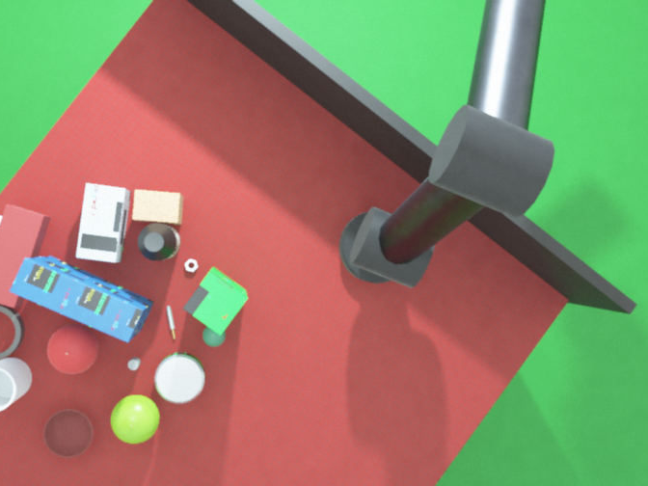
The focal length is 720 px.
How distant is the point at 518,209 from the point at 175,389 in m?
0.690

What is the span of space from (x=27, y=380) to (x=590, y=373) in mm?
1508

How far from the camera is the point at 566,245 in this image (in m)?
2.029

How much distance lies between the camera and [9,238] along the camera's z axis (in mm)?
1179

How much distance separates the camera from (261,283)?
4.208 feet

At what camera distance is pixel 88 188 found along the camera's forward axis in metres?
1.178

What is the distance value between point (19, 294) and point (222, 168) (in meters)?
0.402

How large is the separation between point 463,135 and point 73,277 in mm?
653

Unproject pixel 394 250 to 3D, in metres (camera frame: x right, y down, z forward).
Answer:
(0.106, 0.011, 1.075)

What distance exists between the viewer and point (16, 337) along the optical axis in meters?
1.206

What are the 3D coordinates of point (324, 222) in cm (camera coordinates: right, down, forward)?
(0.1, -3.7, 129.7)

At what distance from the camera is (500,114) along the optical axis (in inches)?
32.41

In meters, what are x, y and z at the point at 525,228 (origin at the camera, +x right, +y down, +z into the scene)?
(0.317, -0.024, 1.144)

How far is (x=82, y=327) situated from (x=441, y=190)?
2.186 ft

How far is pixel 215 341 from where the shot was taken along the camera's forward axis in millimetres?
1235

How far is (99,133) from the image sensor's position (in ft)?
4.087

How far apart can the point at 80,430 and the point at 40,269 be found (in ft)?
1.076

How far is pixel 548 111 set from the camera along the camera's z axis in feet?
6.630
